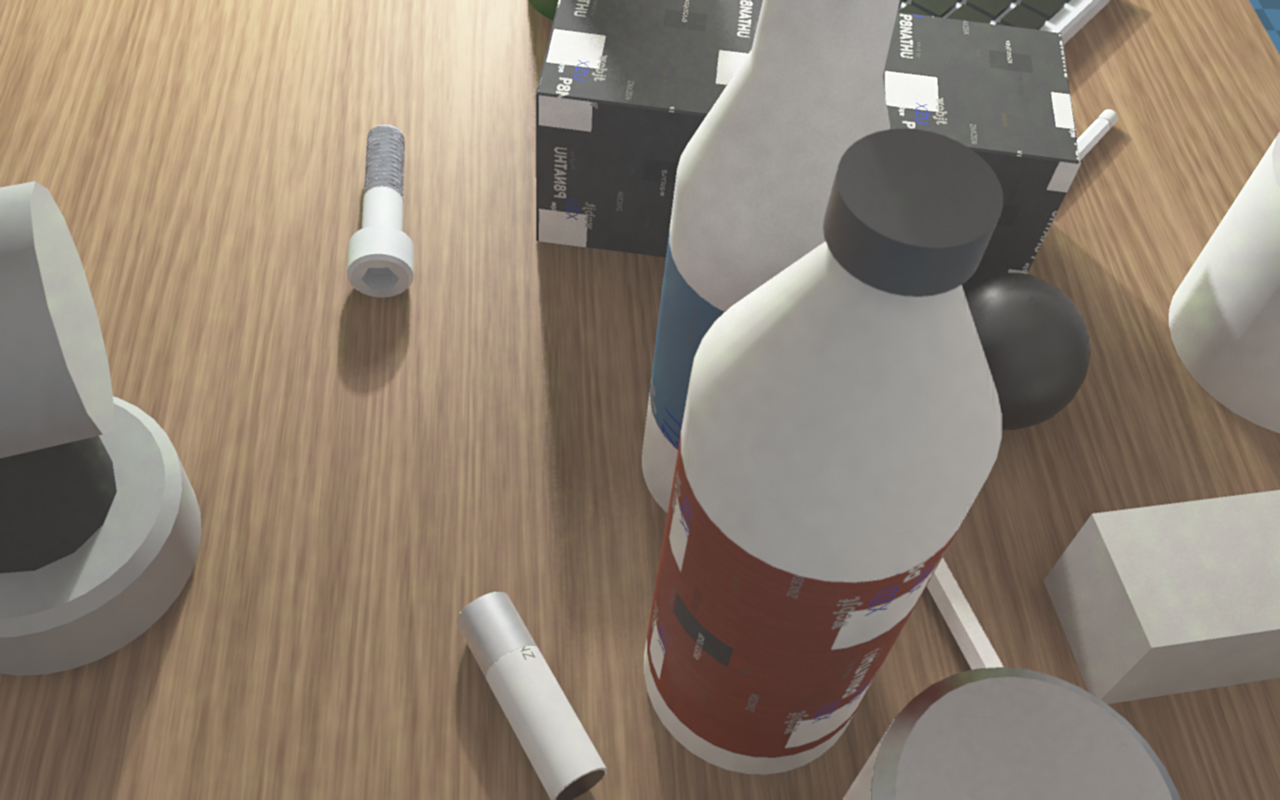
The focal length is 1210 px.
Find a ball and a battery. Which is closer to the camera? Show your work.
Ball: at (1029, 344), depth ≈ 40.9 cm
Battery: at (530, 697), depth ≈ 36.1 cm
Depths: 36.1 < 40.9
Closer: battery
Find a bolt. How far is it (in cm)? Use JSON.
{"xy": [382, 220], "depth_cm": 46.6}
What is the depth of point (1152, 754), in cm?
25.6
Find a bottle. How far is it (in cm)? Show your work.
Position in the image: (826, 461)
Edges: (691, 373), (961, 522)
Span in the image = √((961 - 691)² + (522 - 373)²) = 308 px
Physical span ≈ 6.7 cm
Distance = focal length · physical span / span in the image = 1210 · 6.7 / 308 = 26.3 cm
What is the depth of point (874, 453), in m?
0.241
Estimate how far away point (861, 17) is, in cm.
26.3
